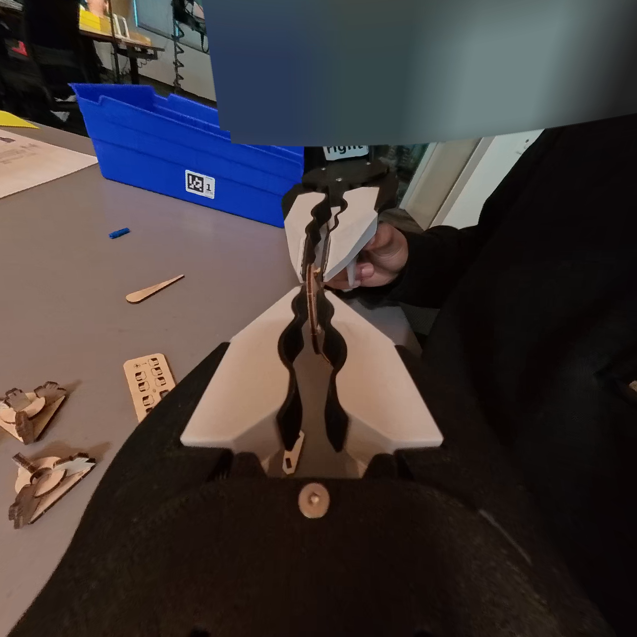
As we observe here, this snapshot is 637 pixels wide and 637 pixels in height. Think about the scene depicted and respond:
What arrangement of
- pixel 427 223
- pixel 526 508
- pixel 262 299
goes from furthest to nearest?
pixel 427 223 → pixel 262 299 → pixel 526 508

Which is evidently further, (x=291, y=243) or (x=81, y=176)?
(x=81, y=176)

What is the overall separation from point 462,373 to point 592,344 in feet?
0.295

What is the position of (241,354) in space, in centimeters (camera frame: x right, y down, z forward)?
(-2.6, 1.2, 9.0)

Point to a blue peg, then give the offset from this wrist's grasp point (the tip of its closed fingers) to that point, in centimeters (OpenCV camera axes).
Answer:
[118, 233], offset (-21.8, -7.9, 13.9)

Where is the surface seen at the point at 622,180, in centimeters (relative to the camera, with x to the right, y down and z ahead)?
(16.8, -7.6, 14.8)

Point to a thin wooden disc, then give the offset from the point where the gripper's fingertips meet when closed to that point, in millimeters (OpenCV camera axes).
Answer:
[314, 310], offset (-2, 10, -21)

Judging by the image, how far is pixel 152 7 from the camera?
4435 millimetres

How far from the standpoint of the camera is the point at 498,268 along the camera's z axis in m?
0.217

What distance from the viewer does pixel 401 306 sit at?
1.273ft

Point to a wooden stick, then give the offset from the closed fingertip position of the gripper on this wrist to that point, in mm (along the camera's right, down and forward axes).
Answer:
(153, 289), offset (-152, -13, 94)

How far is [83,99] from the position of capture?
1.033 feet

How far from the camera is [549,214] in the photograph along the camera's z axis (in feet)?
0.599

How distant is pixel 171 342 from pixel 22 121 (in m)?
0.546

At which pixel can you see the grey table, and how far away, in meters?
(206,262), 0.307 meters

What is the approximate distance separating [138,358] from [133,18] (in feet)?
23.949

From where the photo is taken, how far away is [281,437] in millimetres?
70

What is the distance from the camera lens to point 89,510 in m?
0.053

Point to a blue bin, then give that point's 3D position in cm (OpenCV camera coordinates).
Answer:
[193, 162], at (-17.1, -21.3, 36.4)

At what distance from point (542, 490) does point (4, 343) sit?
0.343 m

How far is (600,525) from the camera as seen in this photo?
0.418ft

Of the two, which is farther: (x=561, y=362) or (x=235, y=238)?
(x=235, y=238)

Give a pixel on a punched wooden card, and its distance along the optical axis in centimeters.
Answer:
(149, 388), 17.9 centimeters
